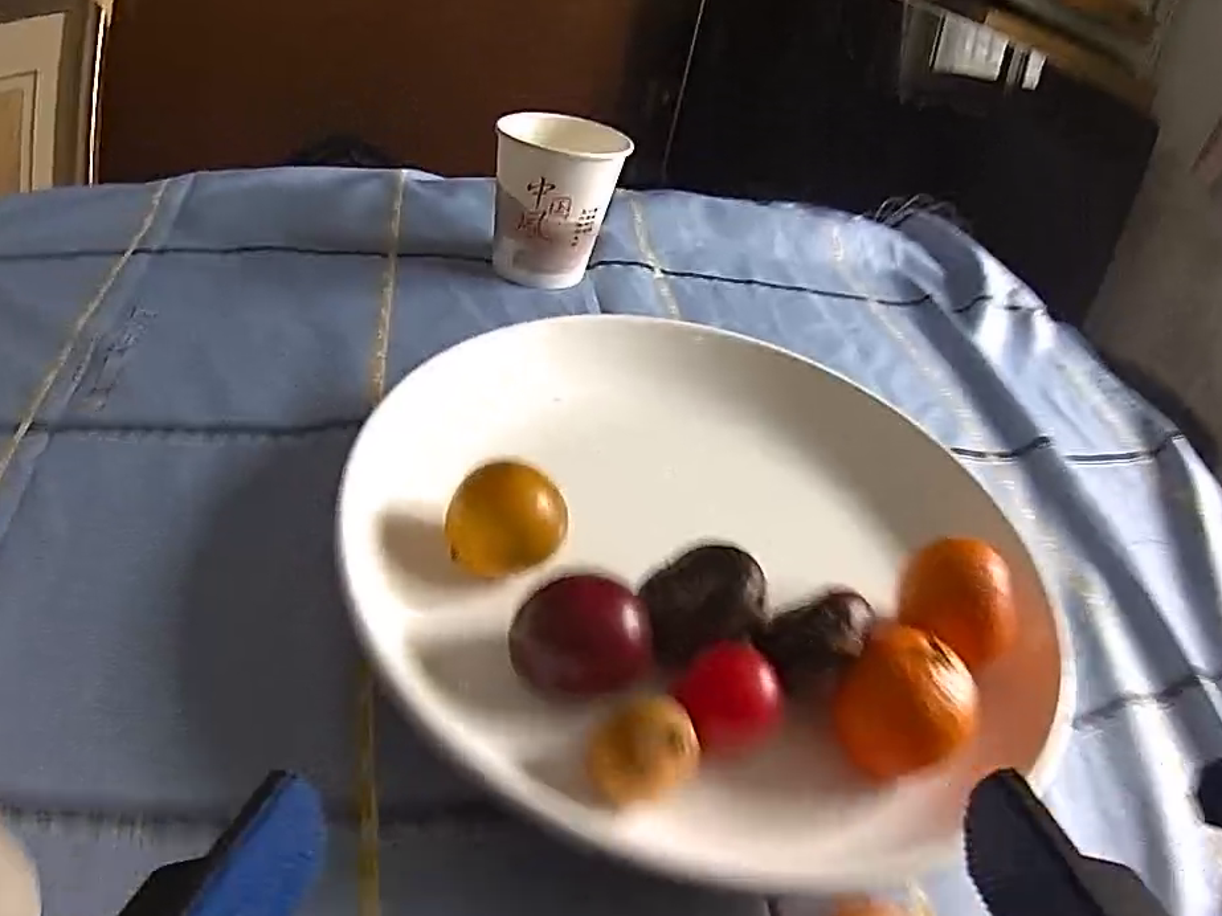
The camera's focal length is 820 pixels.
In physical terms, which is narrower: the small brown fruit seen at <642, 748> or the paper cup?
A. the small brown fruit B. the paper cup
A

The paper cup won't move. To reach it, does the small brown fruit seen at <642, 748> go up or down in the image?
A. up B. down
A

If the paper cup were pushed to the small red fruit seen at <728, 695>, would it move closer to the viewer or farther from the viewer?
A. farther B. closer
B

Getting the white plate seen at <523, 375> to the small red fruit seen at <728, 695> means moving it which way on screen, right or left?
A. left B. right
B

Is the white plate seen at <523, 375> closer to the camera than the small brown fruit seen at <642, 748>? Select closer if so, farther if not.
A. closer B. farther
B

